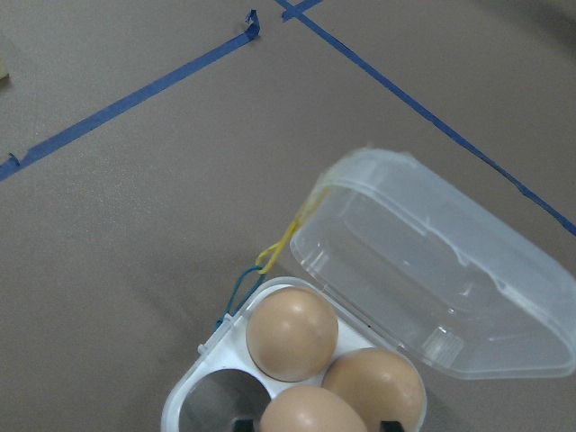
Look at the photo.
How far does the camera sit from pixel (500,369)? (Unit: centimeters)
Around 17.3 cm.
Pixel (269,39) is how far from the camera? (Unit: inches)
14.1 in or so.
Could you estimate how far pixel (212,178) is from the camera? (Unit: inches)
Its depth is about 11.0 in.
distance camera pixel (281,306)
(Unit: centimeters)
Close to 19.4 cm.
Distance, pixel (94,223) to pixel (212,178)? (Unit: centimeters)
Looks like 7.8 cm.
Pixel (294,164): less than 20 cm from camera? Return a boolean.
false
